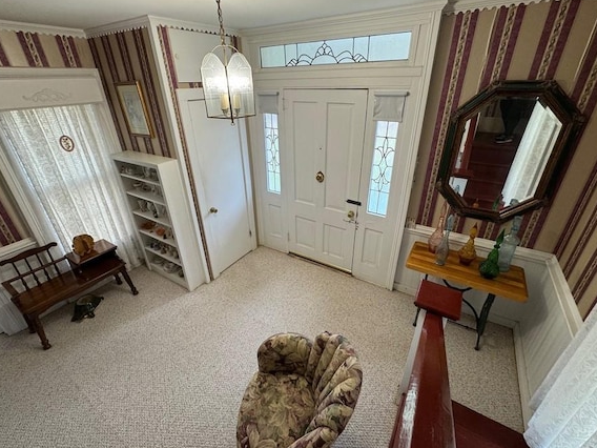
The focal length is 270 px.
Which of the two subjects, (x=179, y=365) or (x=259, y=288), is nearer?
(x=179, y=365)

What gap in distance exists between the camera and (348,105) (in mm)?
2419

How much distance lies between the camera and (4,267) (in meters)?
2.36

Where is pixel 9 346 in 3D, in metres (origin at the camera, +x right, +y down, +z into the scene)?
(-2.54, 1.07, 2.41)

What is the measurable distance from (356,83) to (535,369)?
2.52m

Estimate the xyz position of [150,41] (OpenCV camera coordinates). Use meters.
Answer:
(-1.15, -1.43, 2.04)

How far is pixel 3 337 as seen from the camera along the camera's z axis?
8.18 feet

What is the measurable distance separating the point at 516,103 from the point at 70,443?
3733 millimetres

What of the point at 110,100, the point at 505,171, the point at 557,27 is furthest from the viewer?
the point at 110,100

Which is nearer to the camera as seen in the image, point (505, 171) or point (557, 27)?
point (557, 27)

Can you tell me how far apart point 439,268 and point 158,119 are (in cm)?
278

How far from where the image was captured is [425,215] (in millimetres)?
2514

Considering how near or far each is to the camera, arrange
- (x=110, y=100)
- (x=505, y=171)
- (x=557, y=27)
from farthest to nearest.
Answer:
(x=110, y=100)
(x=505, y=171)
(x=557, y=27)

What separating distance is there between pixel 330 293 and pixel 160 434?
1.79m

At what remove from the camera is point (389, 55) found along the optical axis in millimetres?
2125

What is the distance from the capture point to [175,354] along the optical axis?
2.32 metres

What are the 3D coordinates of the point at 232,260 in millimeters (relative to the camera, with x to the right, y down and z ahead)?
(-829, 451, 3412)

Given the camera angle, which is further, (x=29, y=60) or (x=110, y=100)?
(x=110, y=100)

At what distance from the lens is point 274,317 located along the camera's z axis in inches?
105

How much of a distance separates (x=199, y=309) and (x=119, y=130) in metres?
2.05

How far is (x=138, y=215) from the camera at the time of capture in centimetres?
303

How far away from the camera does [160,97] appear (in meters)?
2.26

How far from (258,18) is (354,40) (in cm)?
82
